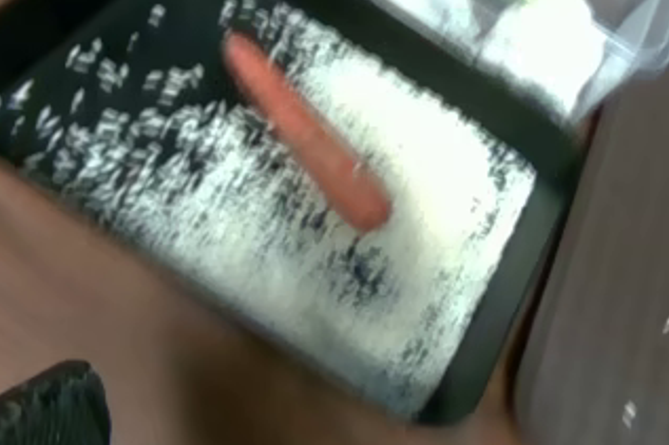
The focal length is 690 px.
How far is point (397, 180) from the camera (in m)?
0.370
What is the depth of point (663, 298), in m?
0.394
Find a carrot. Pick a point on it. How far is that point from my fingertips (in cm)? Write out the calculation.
Where the fingertips would meet: pixel (418, 395), depth ≈ 9.5 cm
Carrot: pixel (347, 182), depth ≈ 33.4 cm
Forward = object depth - fingertip depth = 33.4 - 9.5 = 23.9 cm
Right of the fingertips ≈ -3.7 cm
Down from the fingertips ≈ -1.9 cm
Straight-line distance = sqrt(forward^2 + right^2 + down^2) = sqrt(23.9^2 + (-3.7)^2 + (-1.9)^2) = 24.3 cm
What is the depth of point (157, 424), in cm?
28.1
